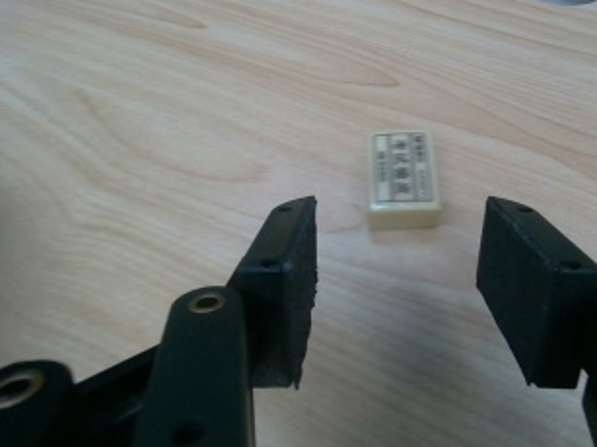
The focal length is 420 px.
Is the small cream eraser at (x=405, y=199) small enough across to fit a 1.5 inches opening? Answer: Yes.
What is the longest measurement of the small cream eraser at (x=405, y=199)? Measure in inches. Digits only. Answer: 1.3
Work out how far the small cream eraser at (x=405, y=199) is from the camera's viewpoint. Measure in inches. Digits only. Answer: 5.1
